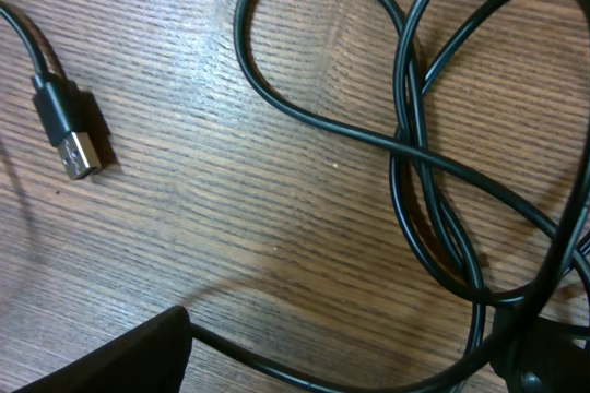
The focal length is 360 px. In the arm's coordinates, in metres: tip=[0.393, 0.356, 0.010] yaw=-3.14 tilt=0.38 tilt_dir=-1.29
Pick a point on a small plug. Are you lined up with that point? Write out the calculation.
Small plug: at (57, 99)
Spot straight below the gripper: (351, 302)
Offset right in the image ≈ -0.093 m
Offset up in the image ≈ 0.063 m
Image right, in the arm's axes = (cos(yaw), sin(yaw)) = (cos(-3.14), sin(-3.14)) = (-1.000, -0.002)
Image up, in the arm's axes = (-sin(yaw), cos(yaw)) = (0.002, -1.000)
Move = offset right × image right + offset up × image up = -0.093 × (-1.000, -0.002) + 0.063 × (0.002, -1.000) = (0.093, -0.063) m
Target = tip + move = (0.393, 0.356) + (0.093, -0.063) = (0.486, 0.293) m
Length of the move = √(0.093² + (-0.063)²) = 0.112 m
Lined up (within 0.02 m)? 0.112 ≥ 0.02, so no
